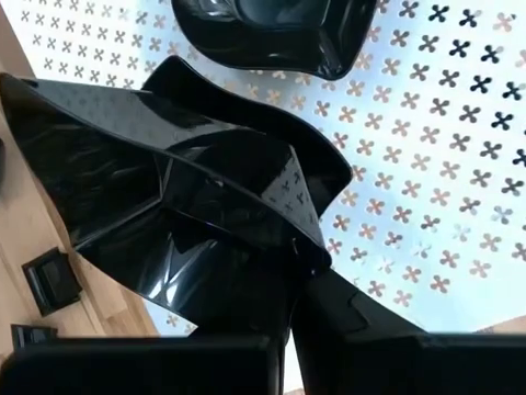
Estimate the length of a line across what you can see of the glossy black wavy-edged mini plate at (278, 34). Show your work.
Physical size ≈ 6.8 cm
Opposite edges: (189, 40), (364, 40)
Size in pixels = 364 - 189 = 175 px
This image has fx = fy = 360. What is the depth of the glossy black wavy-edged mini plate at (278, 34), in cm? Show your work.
Distance = focal length × physical size / size in pixels = 360 × 6.8 / 175 = 14.0 cm
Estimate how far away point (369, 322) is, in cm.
6.1
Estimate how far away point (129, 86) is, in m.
0.183
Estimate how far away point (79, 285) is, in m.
0.381
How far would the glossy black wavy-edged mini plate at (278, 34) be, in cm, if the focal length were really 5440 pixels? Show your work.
Distance = focal length × physical size / size in pixels = 5440 × 6.8 / 175 = 211.4 cm
